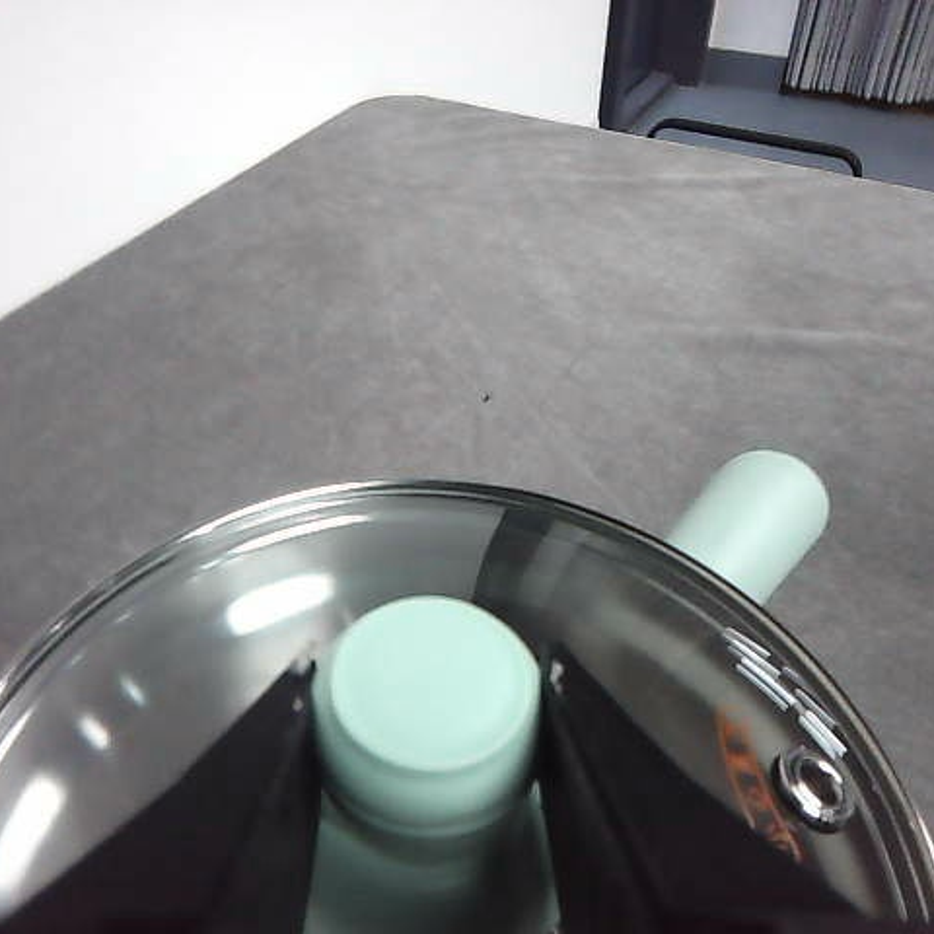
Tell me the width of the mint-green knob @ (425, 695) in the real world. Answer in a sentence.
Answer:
The true width of the mint-green knob @ (425, 695) is 2.7 cm.
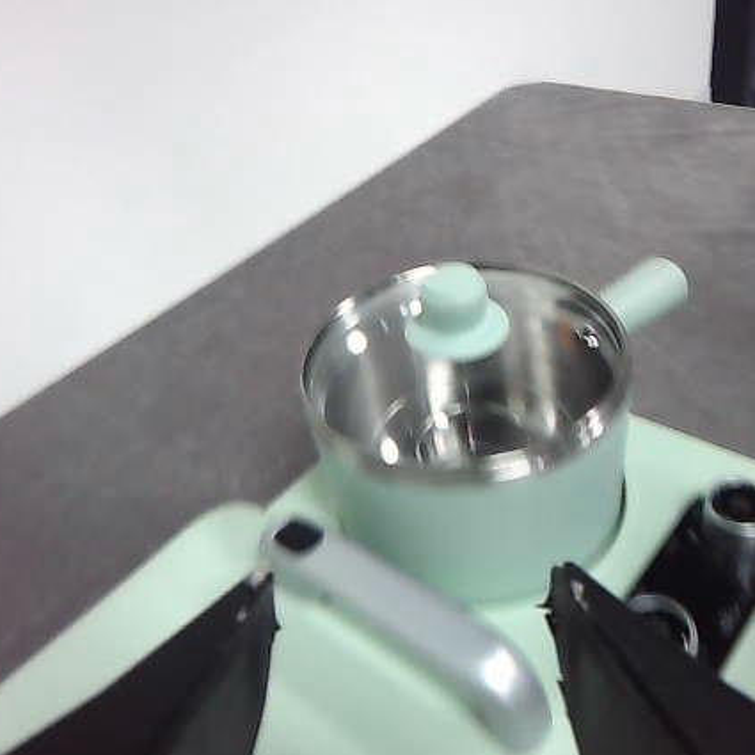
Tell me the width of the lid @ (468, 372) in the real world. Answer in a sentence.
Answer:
The true width of the lid @ (468, 372) is 9.9 cm.
